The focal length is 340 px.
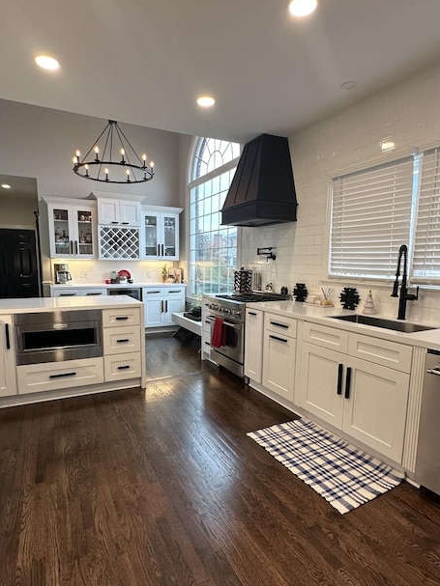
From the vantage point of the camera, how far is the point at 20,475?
2.08m

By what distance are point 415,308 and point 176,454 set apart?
2120 mm

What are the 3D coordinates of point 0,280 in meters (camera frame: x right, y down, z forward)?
(-4.89, -0.26, 7.46)

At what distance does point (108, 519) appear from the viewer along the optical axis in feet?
5.71

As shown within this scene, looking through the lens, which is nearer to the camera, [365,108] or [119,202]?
[365,108]

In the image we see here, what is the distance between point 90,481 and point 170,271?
5.12m

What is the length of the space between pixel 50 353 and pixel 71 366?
0.75 ft

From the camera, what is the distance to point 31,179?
5.92 m

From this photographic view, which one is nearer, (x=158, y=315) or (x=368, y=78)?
(x=368, y=78)

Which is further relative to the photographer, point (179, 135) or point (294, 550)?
point (179, 135)

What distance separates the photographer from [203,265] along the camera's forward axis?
629cm

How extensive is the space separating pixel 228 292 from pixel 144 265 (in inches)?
85.3

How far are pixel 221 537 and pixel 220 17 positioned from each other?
2892 mm

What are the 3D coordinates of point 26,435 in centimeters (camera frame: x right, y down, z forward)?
(-151, 112, 256)

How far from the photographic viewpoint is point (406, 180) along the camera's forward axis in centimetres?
278

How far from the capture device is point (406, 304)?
8.99 feet

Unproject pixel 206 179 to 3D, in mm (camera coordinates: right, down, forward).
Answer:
(-244, -1926, 5938)

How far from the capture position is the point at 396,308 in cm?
284

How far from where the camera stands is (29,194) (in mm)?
7101

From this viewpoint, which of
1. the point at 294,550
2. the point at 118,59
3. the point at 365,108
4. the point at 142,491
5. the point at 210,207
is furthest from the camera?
the point at 210,207

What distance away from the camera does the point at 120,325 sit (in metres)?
3.44

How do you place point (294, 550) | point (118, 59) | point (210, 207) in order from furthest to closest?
point (210, 207), point (118, 59), point (294, 550)

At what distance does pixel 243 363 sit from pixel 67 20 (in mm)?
3146
